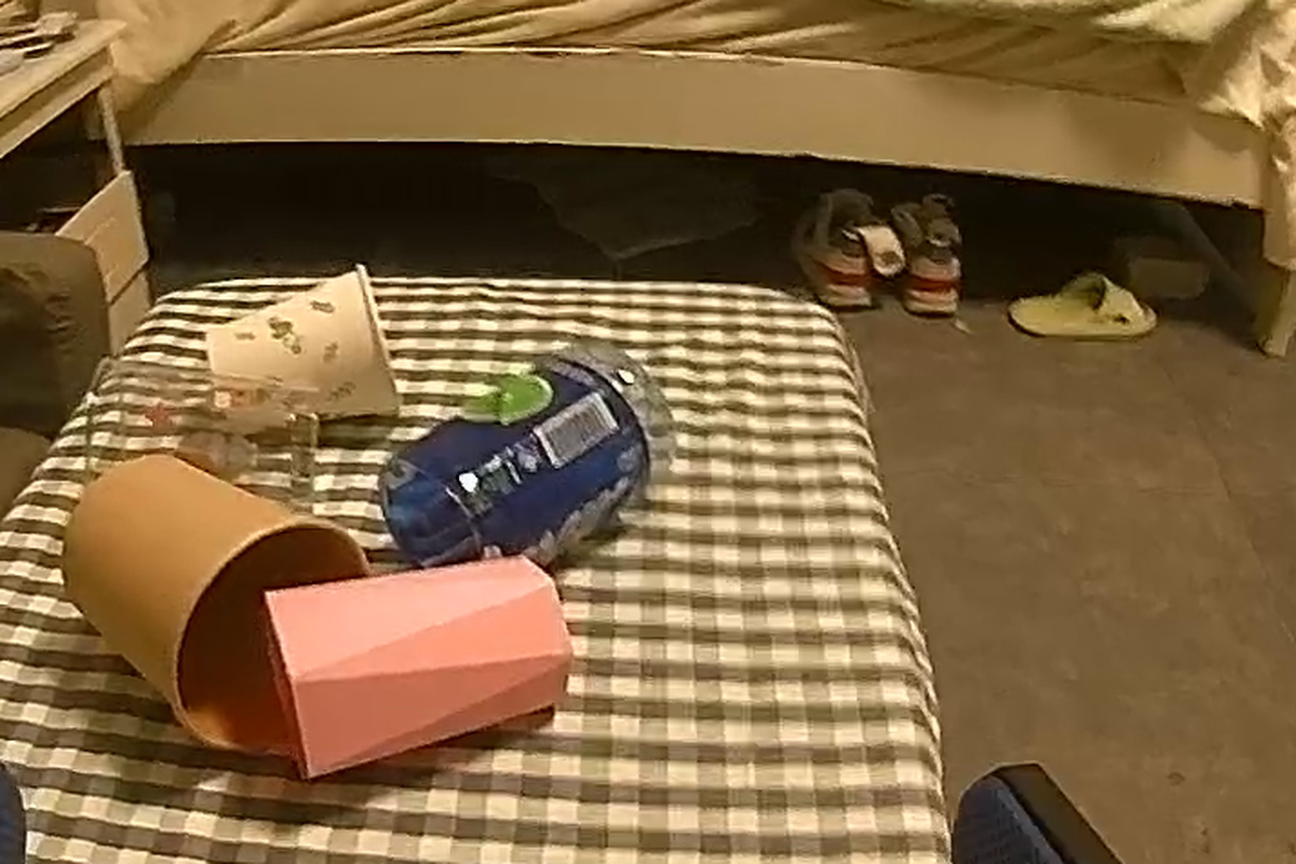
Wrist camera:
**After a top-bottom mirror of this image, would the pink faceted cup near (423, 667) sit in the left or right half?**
left

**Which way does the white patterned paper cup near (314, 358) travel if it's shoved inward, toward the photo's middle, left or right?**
right

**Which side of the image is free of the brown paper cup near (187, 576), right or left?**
right

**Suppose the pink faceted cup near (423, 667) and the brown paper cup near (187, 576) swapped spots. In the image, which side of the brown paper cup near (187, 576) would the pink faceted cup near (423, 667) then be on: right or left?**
left

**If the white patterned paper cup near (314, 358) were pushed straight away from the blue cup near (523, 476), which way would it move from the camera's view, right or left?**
left

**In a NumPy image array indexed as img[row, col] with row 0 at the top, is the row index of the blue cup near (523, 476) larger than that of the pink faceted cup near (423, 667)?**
no

